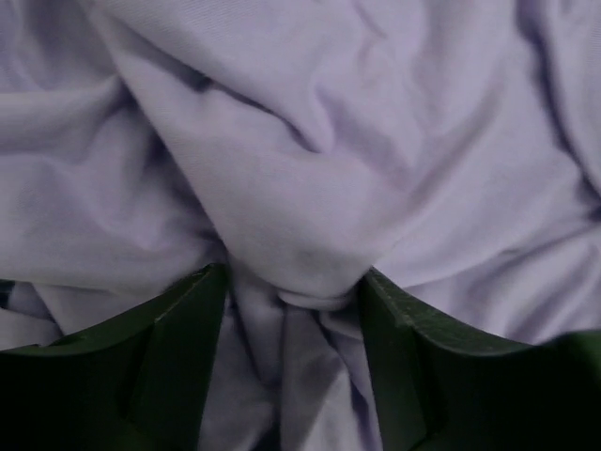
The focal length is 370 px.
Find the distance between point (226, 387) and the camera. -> 0.135 m
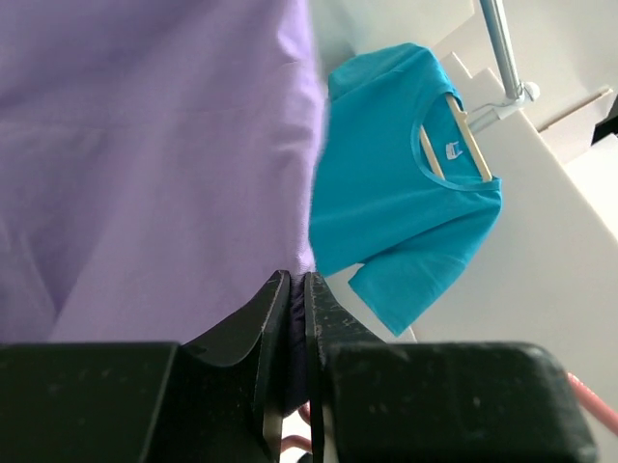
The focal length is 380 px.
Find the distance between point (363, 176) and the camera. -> 0.633 m
